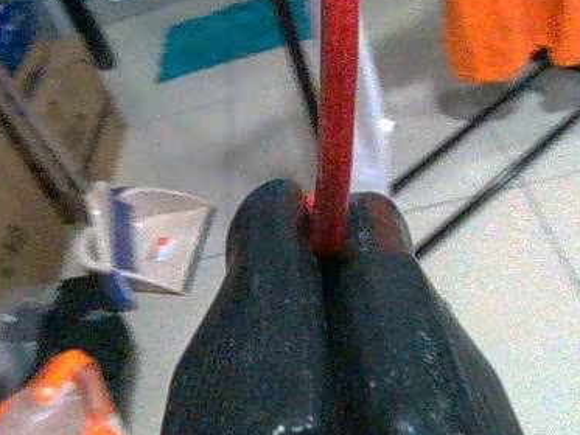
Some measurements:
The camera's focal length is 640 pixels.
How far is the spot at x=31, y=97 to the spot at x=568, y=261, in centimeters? 100
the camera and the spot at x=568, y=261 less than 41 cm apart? No.
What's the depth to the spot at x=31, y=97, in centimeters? 120
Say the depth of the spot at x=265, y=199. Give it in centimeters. 9
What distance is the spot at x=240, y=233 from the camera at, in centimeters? 8
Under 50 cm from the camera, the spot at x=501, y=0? No.
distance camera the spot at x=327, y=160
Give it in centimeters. 8
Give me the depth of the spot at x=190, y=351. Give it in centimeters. 7
